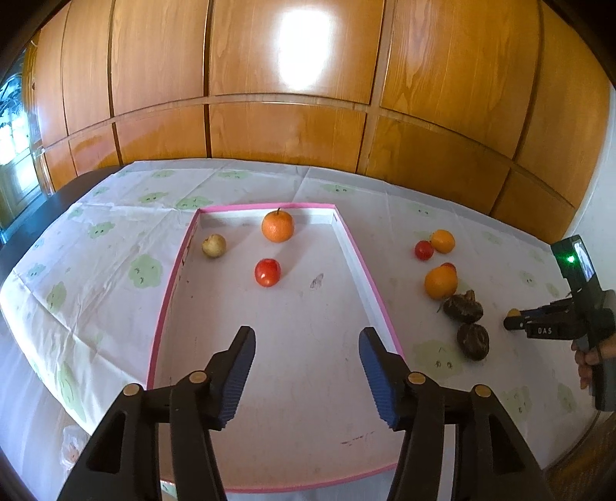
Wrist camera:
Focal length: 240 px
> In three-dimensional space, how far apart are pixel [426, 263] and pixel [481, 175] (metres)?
The distance of pixel [426, 263] from pixel [481, 175] is about 0.362 metres.
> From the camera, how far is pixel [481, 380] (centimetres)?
The z-distance from the camera to pixel [481, 380] is 17.7 centimetres.
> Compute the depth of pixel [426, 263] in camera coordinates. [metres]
The distance from the camera to pixel [426, 263] is 0.298 metres.
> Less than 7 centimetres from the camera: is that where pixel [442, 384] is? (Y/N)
N
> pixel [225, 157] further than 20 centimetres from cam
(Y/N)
Y
